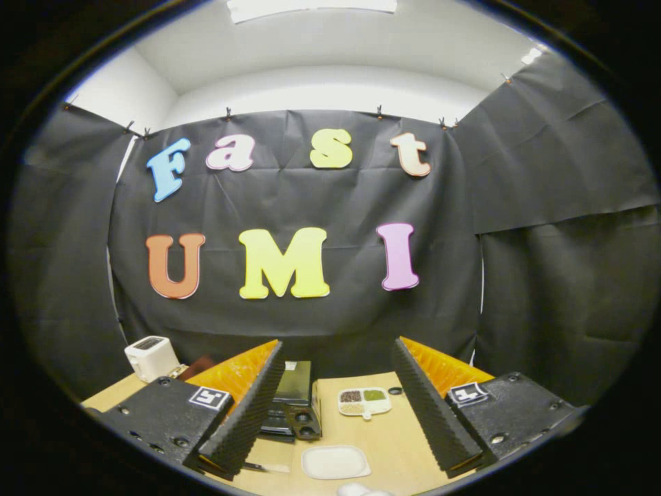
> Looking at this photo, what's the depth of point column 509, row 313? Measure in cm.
67.6 centimeters
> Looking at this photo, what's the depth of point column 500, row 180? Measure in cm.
69.9 centimeters
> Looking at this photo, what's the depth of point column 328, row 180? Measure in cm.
86.0 centimeters
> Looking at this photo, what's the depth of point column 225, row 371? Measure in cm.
9.1 centimeters
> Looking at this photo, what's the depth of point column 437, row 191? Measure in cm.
89.7 centimeters
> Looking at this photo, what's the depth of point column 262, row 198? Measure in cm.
82.6 centimeters
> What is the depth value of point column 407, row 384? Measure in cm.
10.0 centimeters
